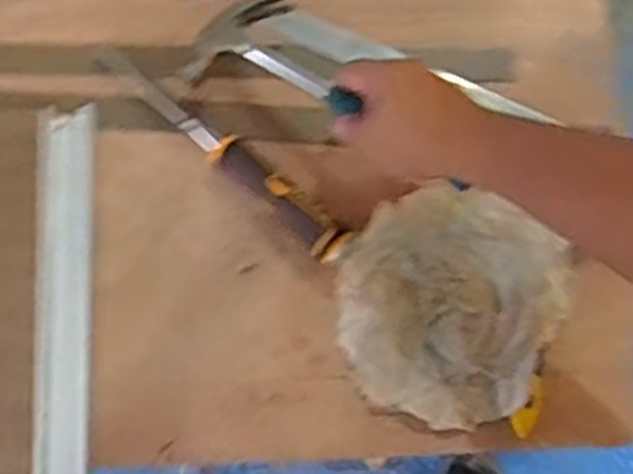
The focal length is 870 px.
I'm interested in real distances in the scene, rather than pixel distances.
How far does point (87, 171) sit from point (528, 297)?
0.35 m

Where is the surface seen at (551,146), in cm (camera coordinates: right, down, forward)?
(14.0, -5.4, 51.3)

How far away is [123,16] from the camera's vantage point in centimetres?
73.6

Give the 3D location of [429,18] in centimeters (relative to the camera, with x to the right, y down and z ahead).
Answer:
(9.4, -18.2, 72.1)

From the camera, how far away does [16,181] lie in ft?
2.25

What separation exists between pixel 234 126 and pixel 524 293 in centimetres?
26.5

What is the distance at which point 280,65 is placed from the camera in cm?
66.5

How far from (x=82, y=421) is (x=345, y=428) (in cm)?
19.4

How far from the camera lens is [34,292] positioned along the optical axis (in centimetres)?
65.9

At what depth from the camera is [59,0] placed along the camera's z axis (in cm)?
72.9

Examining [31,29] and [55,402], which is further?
[31,29]

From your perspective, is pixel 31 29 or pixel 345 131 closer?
pixel 345 131

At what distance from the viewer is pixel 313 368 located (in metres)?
0.65

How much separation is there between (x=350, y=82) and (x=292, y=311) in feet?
0.59

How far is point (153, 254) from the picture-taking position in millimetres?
688

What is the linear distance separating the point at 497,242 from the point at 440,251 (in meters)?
0.04

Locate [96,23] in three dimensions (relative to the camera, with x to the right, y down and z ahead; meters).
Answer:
(-0.185, -0.180, 0.733)

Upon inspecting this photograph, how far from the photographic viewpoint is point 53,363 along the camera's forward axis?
0.65 metres

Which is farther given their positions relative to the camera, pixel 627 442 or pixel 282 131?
pixel 282 131

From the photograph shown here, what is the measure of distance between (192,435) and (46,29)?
0.36 m

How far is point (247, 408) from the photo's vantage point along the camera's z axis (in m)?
0.65
